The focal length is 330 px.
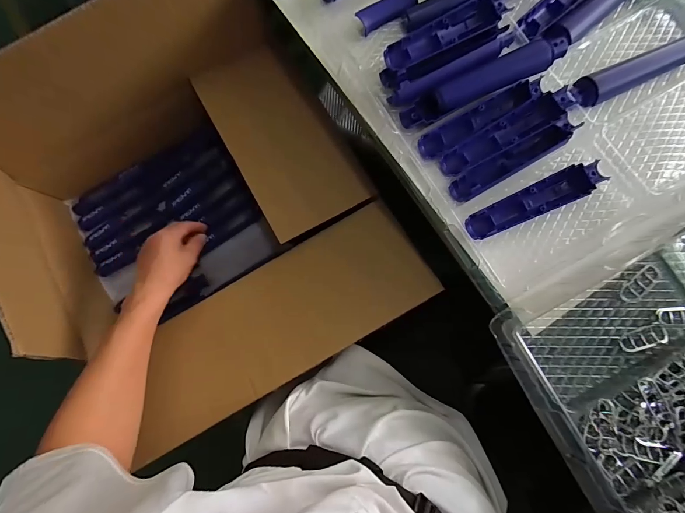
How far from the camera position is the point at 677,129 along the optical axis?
411 millimetres

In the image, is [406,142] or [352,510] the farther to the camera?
[406,142]

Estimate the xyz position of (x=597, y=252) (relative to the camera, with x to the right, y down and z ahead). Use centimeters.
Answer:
(28.6, -0.4, 36.7)

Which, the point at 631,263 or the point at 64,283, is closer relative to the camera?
the point at 631,263

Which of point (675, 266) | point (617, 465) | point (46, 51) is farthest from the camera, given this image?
point (46, 51)

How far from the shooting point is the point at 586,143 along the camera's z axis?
411mm

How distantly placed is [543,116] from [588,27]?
0.543 ft

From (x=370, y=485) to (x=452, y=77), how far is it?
450mm

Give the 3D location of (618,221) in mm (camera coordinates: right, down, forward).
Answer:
(321, -41, 382)

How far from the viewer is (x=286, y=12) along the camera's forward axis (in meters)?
0.46

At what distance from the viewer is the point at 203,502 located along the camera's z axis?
8.43 inches

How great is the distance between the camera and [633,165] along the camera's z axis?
402 mm

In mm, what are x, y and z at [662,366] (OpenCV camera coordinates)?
(338, 117, 346)

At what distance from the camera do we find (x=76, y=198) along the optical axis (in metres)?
0.67

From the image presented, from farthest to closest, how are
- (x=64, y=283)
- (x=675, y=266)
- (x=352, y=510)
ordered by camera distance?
(x=64, y=283)
(x=675, y=266)
(x=352, y=510)

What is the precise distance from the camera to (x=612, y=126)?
1.362 ft

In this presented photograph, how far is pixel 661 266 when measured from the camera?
37.3 cm

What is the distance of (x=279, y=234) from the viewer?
51.5 centimetres

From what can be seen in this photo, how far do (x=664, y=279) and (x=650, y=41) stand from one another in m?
0.32

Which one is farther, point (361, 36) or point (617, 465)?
point (361, 36)

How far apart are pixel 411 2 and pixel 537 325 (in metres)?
0.44

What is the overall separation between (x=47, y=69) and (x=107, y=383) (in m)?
0.45

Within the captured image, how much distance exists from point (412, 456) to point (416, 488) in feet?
0.12
